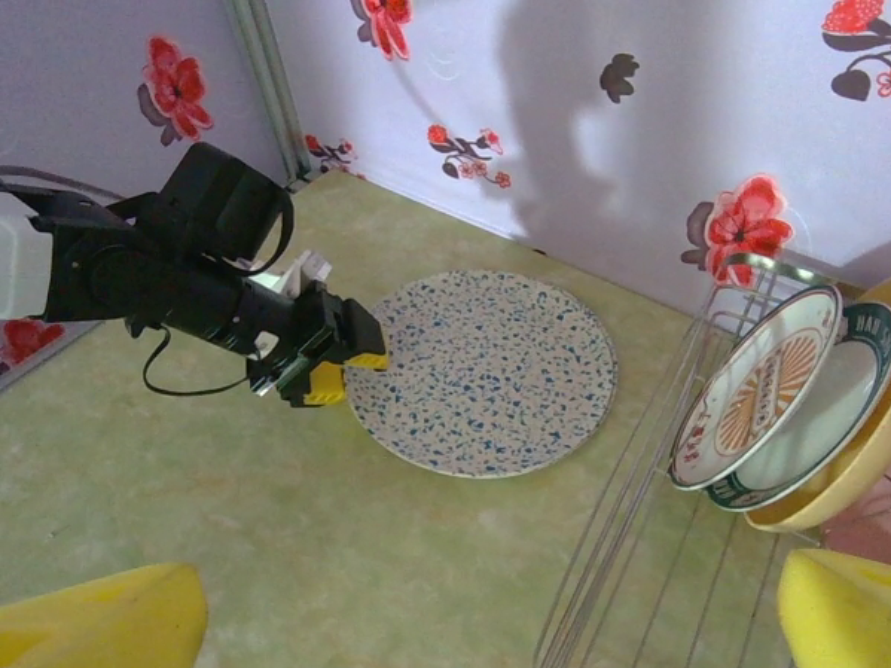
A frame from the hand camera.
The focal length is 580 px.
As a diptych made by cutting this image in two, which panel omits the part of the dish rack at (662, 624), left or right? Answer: Left
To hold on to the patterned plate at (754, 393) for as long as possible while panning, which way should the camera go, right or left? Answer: Right
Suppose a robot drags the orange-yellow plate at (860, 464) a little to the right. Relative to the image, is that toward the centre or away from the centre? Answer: Away from the centre
